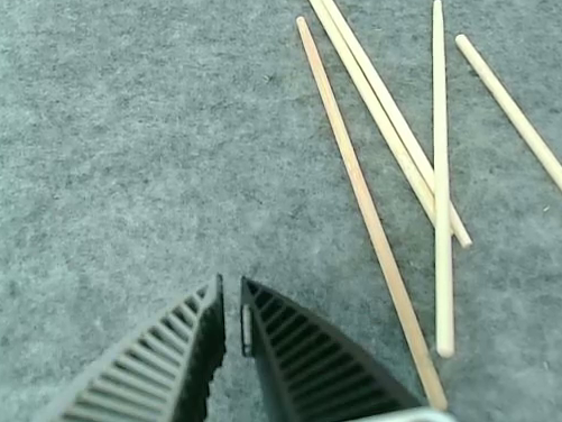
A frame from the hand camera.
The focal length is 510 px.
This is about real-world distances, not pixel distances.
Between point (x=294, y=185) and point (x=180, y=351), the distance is one hundred twenty-one millimetres.
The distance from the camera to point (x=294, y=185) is two hundred twelve millimetres.
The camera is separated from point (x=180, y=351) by one hundred millimetres.
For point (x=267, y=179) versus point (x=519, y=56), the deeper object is point (x=519, y=56).
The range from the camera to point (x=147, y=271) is one hundred ninety-one millimetres.
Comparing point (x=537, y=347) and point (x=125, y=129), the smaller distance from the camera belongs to point (x=537, y=347).
